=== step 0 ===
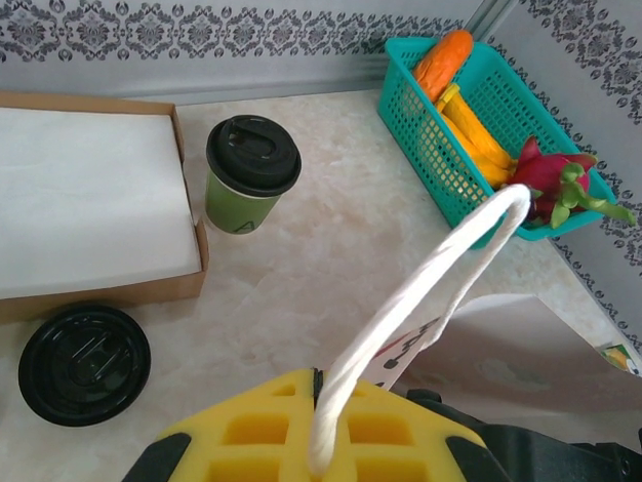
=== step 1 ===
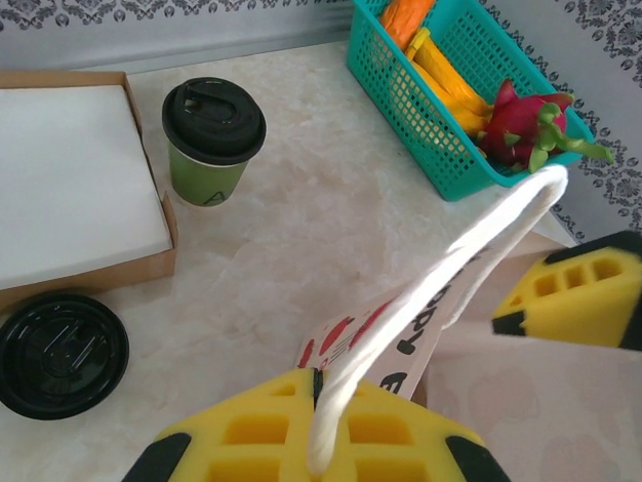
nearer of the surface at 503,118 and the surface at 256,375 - The surface at 256,375.
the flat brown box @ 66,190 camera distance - 13.5 in.
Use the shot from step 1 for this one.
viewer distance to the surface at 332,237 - 18.6 in.
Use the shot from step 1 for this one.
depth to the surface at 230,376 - 14.2 in.
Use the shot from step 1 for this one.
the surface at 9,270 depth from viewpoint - 11.8 in.
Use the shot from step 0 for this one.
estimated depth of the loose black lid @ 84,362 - 12.4 in.
